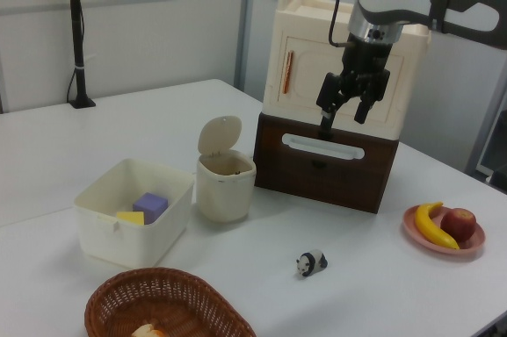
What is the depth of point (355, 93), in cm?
93.5
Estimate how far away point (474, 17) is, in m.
0.632
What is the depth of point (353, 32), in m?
0.875
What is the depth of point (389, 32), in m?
0.855
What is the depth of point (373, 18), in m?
0.743
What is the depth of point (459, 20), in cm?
64.6
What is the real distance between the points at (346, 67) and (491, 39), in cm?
30.7
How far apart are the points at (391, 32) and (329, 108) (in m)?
0.155
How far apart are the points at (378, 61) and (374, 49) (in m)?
0.024
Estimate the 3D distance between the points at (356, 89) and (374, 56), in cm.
6.5
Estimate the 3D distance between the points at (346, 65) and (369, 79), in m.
0.062
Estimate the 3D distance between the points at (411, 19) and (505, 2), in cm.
11.9
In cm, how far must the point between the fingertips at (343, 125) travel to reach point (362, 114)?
4.6
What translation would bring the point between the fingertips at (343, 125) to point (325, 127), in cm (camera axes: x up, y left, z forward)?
-1.1, 3.9, -3.8
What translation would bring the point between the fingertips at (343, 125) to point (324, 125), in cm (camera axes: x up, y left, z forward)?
-0.8, 4.1, -3.9
